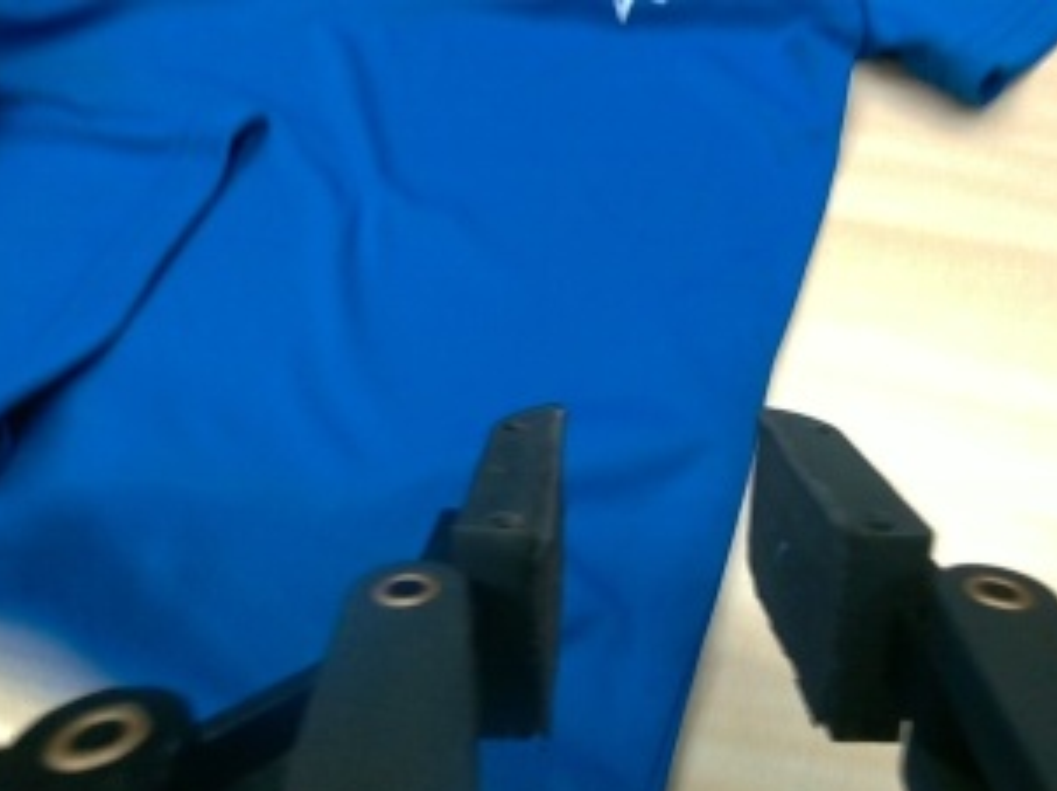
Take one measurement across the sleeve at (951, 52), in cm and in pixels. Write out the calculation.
Real size: about 6.0 cm
Edge pixels: (862, 52), (1048, 52)
Size in pixels = 1048 - 862 = 186 px
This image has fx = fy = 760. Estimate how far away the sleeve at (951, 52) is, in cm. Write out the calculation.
Depth = focal length * real size / size in pixels = 760 * 6.0 / 186 = 24.5 cm
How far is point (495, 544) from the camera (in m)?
0.072
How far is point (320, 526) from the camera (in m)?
0.173
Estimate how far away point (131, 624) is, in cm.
16.2
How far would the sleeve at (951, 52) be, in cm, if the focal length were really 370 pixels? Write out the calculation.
Depth = focal length * real size / size in pixels = 370 * 6.0 / 186 = 11.9 cm
